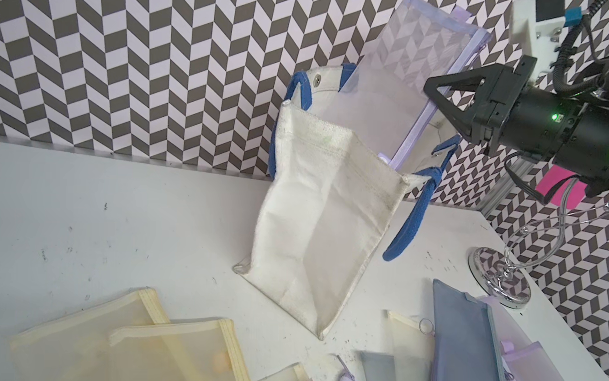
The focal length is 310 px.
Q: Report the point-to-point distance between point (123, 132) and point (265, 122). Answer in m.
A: 0.232 metres
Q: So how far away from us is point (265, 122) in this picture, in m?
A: 0.576 metres
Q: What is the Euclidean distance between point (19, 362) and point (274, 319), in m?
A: 0.254 metres
